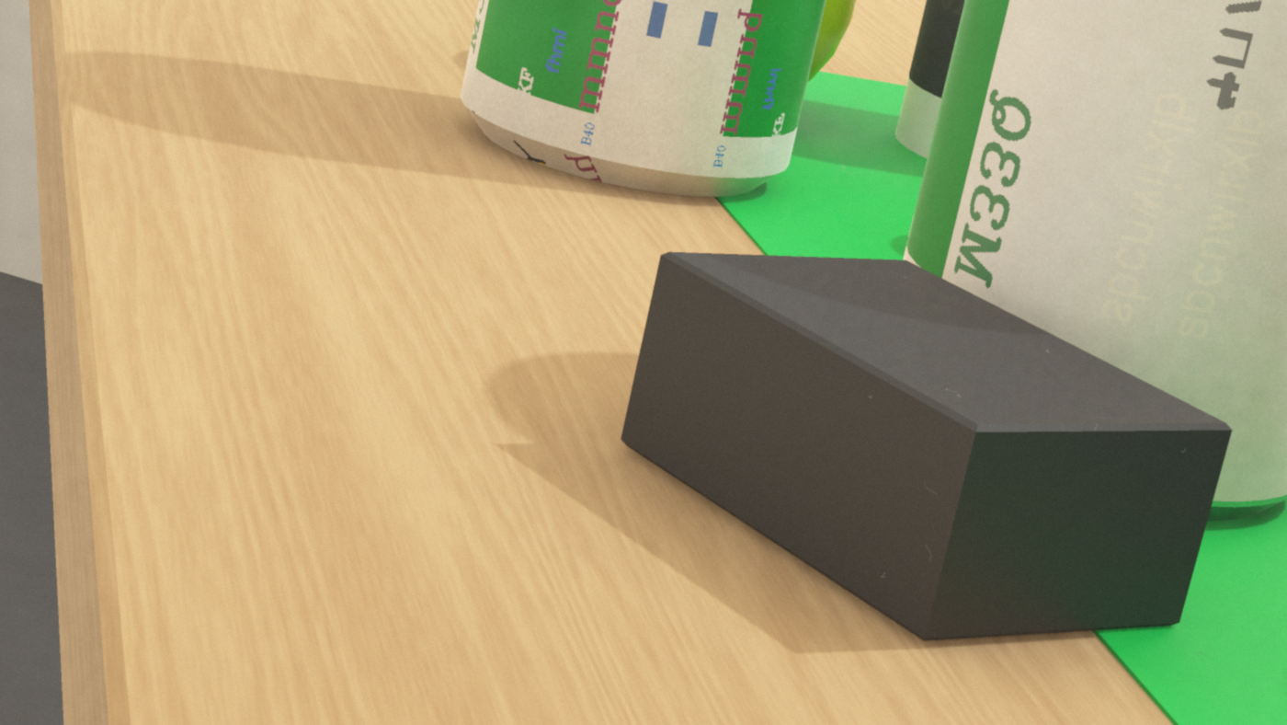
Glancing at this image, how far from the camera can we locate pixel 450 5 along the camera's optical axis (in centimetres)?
81.3

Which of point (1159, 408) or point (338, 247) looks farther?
point (338, 247)

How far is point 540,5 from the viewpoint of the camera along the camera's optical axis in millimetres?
639

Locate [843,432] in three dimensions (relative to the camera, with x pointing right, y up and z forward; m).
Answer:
(0.028, -0.010, 0.432)

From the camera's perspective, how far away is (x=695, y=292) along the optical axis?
460 mm

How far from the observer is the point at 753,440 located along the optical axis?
44.9cm

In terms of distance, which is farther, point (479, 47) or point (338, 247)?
point (479, 47)

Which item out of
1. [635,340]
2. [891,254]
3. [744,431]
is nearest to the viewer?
[744,431]

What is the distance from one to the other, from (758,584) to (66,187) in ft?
0.624

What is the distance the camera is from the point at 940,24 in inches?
29.18

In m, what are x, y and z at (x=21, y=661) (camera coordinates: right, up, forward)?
(-0.513, -0.247, 2.560)

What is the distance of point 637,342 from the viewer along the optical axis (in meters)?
0.536

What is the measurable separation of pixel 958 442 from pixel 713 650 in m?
0.044

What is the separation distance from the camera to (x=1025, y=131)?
1.598 feet

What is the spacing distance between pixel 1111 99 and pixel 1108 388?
0.056 metres

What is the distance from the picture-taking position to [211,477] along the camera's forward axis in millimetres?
425

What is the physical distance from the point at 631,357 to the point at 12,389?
2768mm

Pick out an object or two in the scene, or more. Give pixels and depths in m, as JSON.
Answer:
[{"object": "box", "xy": [924, 444], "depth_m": 0.419}]
